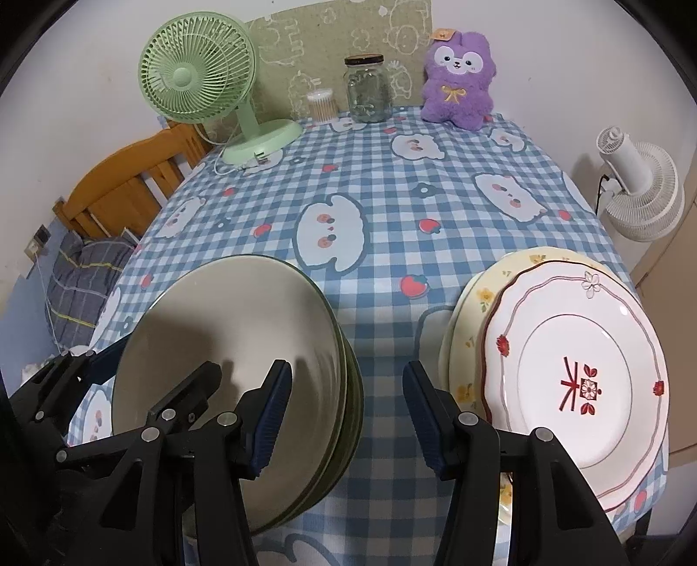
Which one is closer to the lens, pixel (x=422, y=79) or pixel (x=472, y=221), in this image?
Pixel (x=472, y=221)
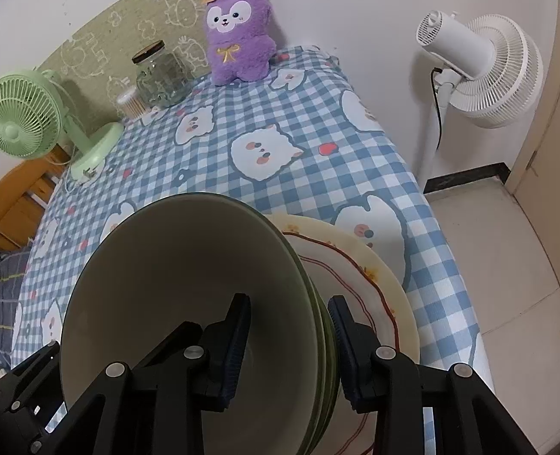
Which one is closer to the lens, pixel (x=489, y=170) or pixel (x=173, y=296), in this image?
Pixel (x=173, y=296)
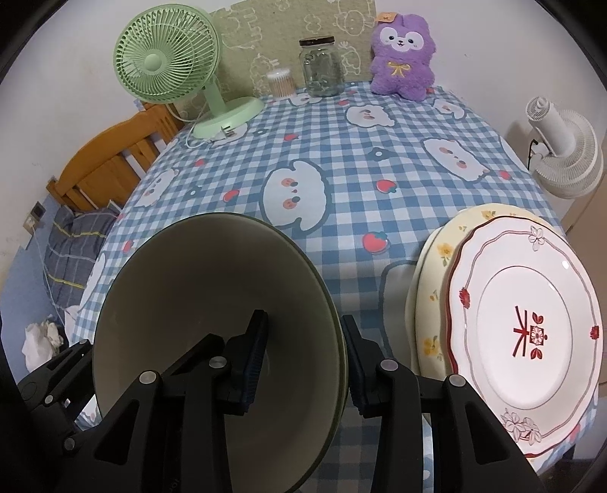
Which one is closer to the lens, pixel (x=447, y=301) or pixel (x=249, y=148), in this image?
Pixel (x=447, y=301)
